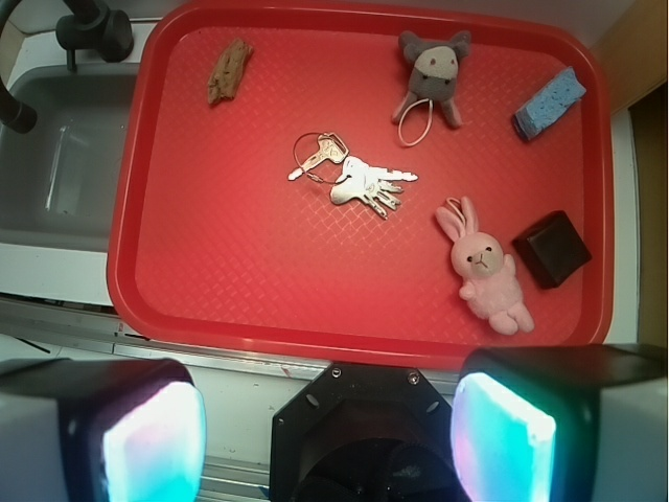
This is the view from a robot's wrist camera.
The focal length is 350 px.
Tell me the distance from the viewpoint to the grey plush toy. 262 mm.
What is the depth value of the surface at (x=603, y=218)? 268 mm.
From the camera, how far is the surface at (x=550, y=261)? 259 mm.
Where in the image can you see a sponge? (x=550, y=104)
